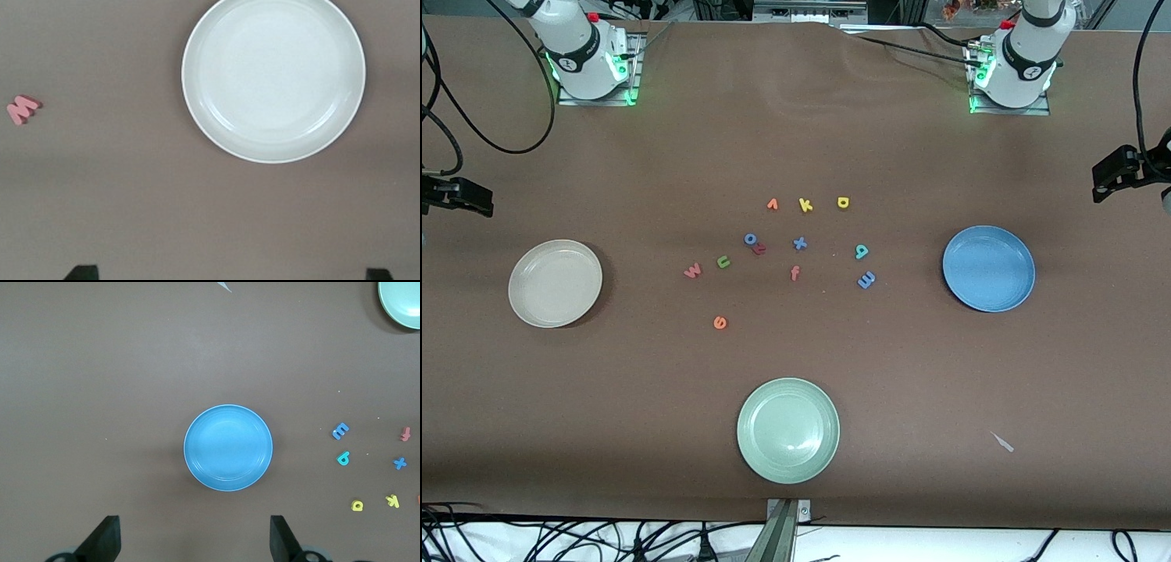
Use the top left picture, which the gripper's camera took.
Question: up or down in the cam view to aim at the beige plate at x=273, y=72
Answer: Up

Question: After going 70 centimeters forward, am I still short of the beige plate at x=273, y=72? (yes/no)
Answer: No

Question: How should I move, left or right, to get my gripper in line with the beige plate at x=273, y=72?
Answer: Right

